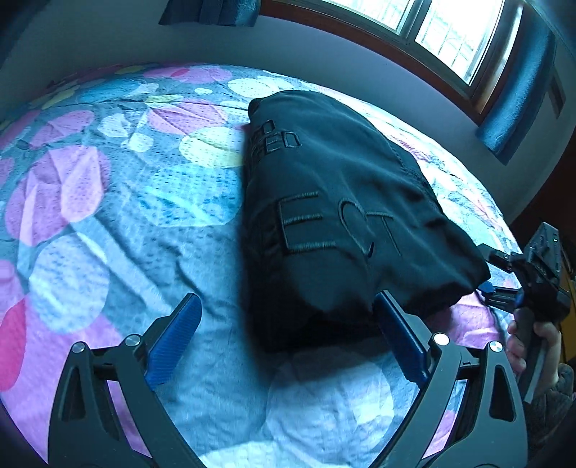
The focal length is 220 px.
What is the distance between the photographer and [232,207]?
0.185 meters

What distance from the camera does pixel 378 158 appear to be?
20.6cm

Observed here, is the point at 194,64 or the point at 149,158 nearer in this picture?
the point at 149,158

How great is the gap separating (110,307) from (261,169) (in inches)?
5.50

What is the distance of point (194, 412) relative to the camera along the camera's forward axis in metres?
0.081

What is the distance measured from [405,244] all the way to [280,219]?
0.310 feet

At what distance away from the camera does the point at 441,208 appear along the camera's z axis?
0.683ft

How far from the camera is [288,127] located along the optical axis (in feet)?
0.603

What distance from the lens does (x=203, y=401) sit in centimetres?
8.8

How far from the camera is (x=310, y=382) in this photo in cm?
11.3

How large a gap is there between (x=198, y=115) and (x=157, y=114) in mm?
67

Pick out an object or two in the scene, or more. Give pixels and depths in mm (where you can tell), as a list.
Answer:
- window (449,39)
- bed (107,230): 132 mm
- black garment (345,215): 121 mm

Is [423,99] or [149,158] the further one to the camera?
[423,99]

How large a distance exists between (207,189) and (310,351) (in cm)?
15.9

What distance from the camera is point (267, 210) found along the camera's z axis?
0.127 meters

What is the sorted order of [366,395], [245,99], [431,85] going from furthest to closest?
[431,85] > [245,99] > [366,395]

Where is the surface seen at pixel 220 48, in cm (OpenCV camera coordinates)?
(-22.8, -62.6, 52.7)

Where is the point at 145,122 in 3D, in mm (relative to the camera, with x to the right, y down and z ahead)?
(-200, -157, 236)
